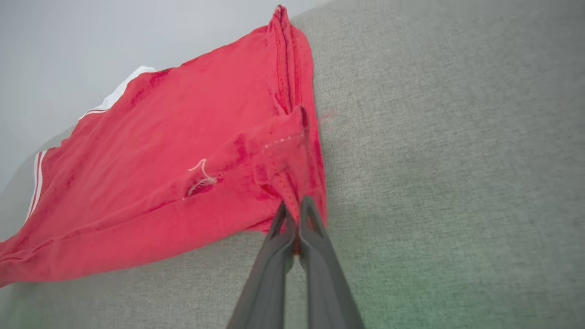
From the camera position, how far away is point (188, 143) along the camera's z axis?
0.21m

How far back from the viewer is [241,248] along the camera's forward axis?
0.15m

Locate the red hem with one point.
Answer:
(283, 173)

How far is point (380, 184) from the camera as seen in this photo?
0.14m

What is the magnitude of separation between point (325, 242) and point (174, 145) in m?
0.20

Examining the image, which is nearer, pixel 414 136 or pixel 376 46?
pixel 414 136

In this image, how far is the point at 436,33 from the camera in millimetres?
178

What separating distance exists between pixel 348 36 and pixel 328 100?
0.278ft

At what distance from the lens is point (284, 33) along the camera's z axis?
0.763 feet

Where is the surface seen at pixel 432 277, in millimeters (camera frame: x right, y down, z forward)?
(70, 57, 109)

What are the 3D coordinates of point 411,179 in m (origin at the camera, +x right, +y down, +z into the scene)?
(0.070, 0.010, 0.131)

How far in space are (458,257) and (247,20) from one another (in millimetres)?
520

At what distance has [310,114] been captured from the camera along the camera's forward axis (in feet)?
0.58

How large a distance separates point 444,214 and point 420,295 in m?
0.04

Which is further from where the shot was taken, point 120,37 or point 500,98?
point 120,37

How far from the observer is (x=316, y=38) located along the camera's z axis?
0.783 feet

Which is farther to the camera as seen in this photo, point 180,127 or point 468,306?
point 180,127

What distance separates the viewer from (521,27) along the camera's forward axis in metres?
0.15
